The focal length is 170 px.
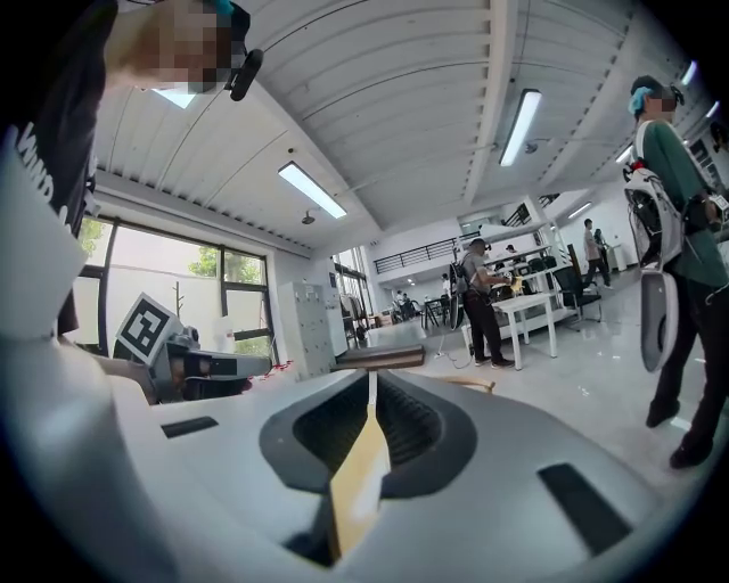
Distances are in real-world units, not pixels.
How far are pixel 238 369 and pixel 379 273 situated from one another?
5054mm

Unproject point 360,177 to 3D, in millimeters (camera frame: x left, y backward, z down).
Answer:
(137, -2211, -1562)

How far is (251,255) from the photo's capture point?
2.95 meters

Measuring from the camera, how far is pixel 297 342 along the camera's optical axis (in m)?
2.80

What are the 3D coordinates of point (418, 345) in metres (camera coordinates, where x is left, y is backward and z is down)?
(-0.957, -3.210, 1.176)

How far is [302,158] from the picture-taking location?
5.458 ft

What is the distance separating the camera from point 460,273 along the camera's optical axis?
1.99 metres

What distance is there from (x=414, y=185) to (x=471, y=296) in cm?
200.2

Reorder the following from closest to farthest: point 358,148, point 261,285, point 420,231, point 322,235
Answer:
point 358,148, point 261,285, point 322,235, point 420,231

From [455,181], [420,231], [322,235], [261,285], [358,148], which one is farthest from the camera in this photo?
[420,231]

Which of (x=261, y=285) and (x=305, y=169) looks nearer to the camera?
(x=305, y=169)

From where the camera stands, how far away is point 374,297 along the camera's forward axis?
16.174 ft

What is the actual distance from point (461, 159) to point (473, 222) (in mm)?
3647

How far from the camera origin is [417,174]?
233.4 centimetres

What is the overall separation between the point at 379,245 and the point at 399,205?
208.0 cm

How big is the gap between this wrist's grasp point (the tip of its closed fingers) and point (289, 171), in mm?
1937

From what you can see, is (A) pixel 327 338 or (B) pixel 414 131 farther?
(A) pixel 327 338

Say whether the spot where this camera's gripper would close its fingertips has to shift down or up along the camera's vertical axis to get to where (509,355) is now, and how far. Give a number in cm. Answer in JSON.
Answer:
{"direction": "down", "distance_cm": 92.3}

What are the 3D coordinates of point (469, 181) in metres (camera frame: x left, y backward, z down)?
(-1.765, -2.508, -1.851)

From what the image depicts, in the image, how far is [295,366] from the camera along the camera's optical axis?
9.013 feet

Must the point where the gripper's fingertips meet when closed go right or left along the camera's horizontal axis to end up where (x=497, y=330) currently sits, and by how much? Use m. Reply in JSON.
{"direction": "right", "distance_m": 1.532}

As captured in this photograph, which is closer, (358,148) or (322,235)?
(358,148)

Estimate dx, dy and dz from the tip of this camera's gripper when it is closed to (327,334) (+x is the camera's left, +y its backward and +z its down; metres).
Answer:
(0.892, -3.378, 0.965)

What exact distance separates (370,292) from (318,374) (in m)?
2.73

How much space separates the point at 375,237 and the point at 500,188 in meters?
2.95

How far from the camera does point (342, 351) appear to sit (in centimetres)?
376.2

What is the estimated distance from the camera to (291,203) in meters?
2.41
